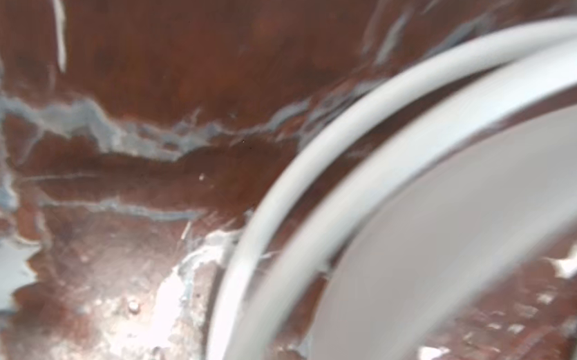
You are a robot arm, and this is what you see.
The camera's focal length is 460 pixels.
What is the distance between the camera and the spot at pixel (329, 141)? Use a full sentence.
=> The distance from the camera to the spot at pixel (329, 141) comes out to 110 millimetres.
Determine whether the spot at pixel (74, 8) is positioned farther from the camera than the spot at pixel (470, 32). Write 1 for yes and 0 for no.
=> 0
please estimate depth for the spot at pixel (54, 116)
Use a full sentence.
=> The spot at pixel (54, 116) is at a depth of 93 millimetres.
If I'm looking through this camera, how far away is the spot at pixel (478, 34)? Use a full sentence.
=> The image puts the spot at pixel (478, 34) at a depth of 114 millimetres.
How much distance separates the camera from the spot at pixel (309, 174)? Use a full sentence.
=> The range from the camera to the spot at pixel (309, 174) is 111 millimetres.
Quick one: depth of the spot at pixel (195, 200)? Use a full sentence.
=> The distance from the camera to the spot at pixel (195, 200) is 106 millimetres.
